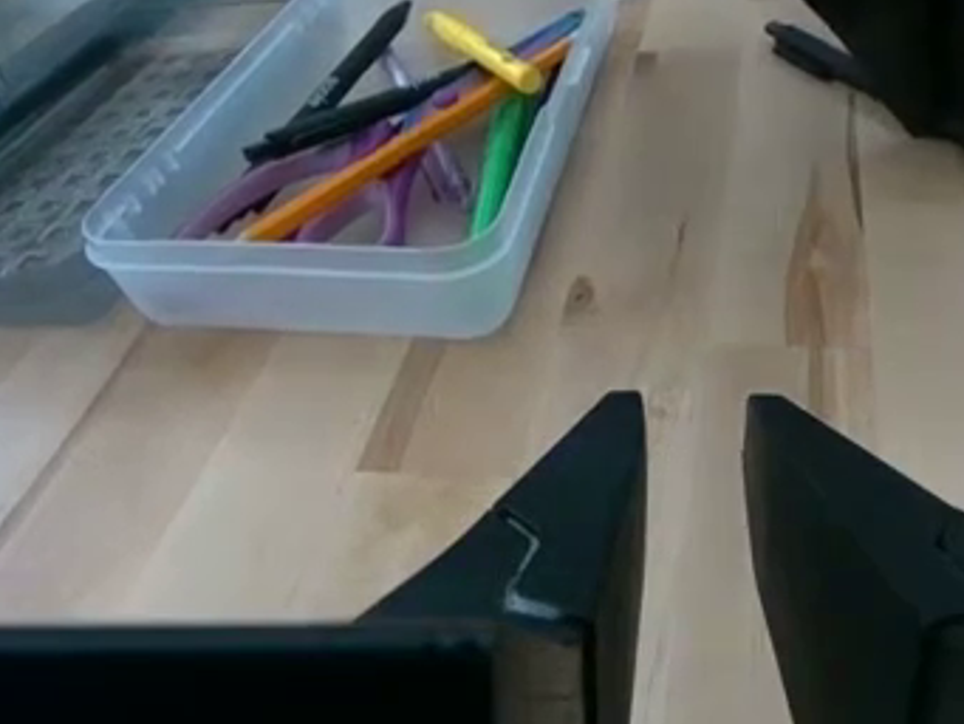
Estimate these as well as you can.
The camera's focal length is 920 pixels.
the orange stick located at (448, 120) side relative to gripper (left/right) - Left.
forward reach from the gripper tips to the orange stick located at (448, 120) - 0.219m.
